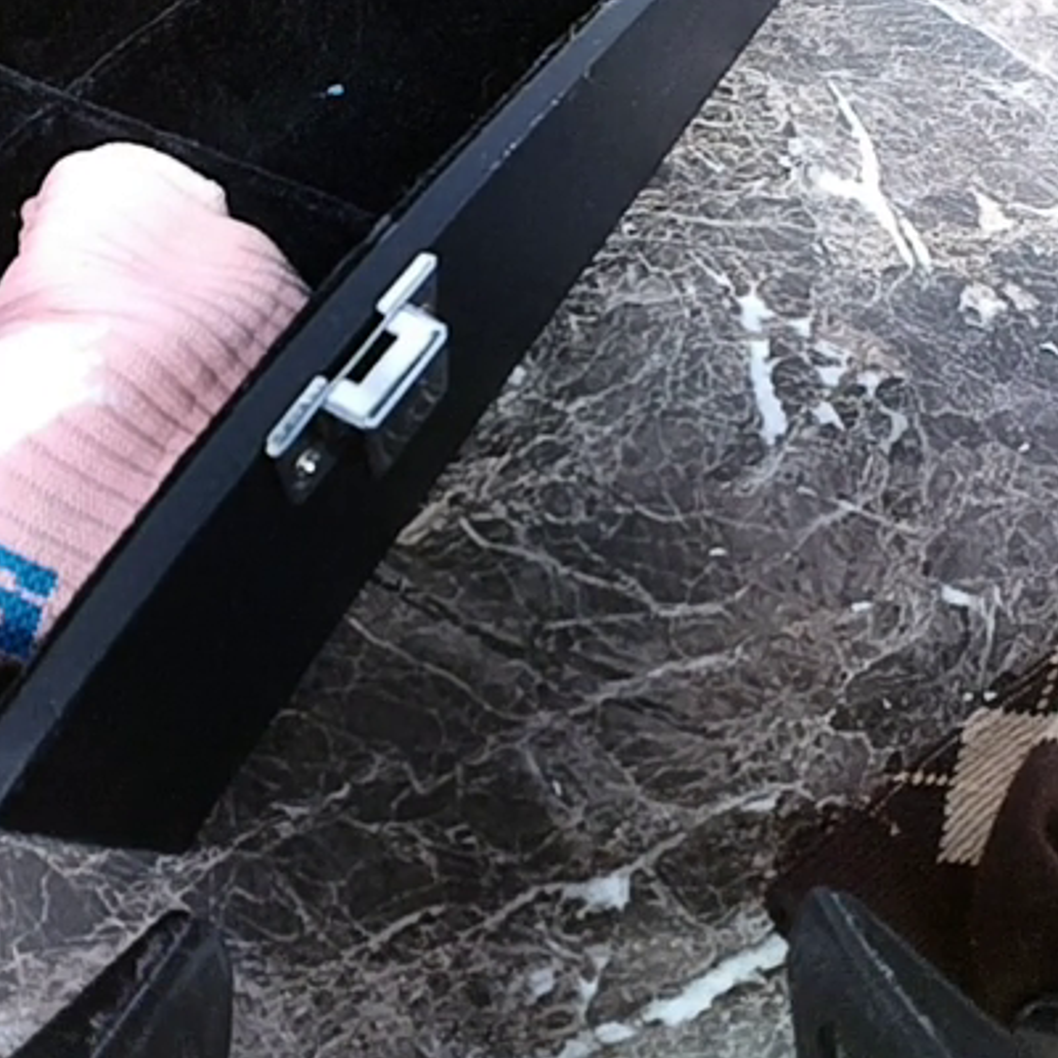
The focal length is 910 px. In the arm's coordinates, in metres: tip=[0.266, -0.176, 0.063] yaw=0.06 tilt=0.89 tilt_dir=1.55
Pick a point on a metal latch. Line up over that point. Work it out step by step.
Metal latch: pixel (382, 398)
Going straight down, the gripper lands at: (475, 931)
Gap right in the image ≈ -0.015 m
Gap up in the image ≈ 0.056 m
Image right, in the arm's axes = (cos(yaw), sin(yaw)) = (cos(0.06), sin(0.06)) = (0.998, 0.060)
Image up, in the arm's axes = (-sin(yaw), cos(yaw)) = (-0.060, 0.998)
Move = gap right × image right + gap up × image up = -0.015 × (0.998, 0.060) + 0.056 × (-0.060, 0.998) = (-0.018, 0.055) m
New position = tip + move = (0.266, -0.176) + (-0.018, 0.055) = (0.248, -0.121) m
Length of the move = √((-0.018)² + 0.055²) = 0.058 m
Lined up before the move (within 0.02 m)? 0.058 ≥ 0.02, so no
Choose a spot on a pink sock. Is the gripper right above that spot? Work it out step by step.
Pink sock: pixel (138, 305)
Going straight down, the gripper lands at: (475, 931)
Gap right in the image ≈ -0.051 m
Gap up in the image ≈ 0.080 m
Image right, in the arm's axes = (cos(yaw), sin(yaw)) = (cos(0.06), sin(0.06)) = (0.998, 0.060)
Image up, in the arm's axes = (-sin(yaw), cos(yaw)) = (-0.060, 0.998)
Move = gap right × image right + gap up × image up = -0.051 × (0.998, 0.060) + 0.080 × (-0.060, 0.998) = (-0.056, 0.077) m
New position = tip + move = (0.266, -0.176) + (-0.056, 0.077) = (0.210, -0.099) m
Length of the move = √((-0.056)² + 0.077²) = 0.095 m
Lined up (within 0.02 m)? 0.095 ≥ 0.02, so no
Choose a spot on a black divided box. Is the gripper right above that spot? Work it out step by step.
Black divided box: pixel (435, 48)
Going straight down, the gripper lands at: (475, 931)
Gap right in the image ≈ -0.011 m
Gap up in the image ≈ 0.185 m
Image right, in the arm's axes = (cos(yaw), sin(yaw)) = (cos(0.06), sin(0.06)) = (0.998, 0.060)
Image up, in the arm's axes = (-sin(yaw), cos(yaw)) = (-0.060, 0.998)
Move = gap right × image right + gap up × image up = -0.011 × (0.998, 0.060) + 0.185 × (-0.060, 0.998) = (-0.022, 0.184) m
New position = tip + move = (0.266, -0.176) + (-0.022, 0.184) = (0.244, 0.008) m
Length of the move = √((-0.022)² + 0.184²) = 0.185 m
Lined up (within 0.02 m)? 0.185 ≥ 0.02, so no
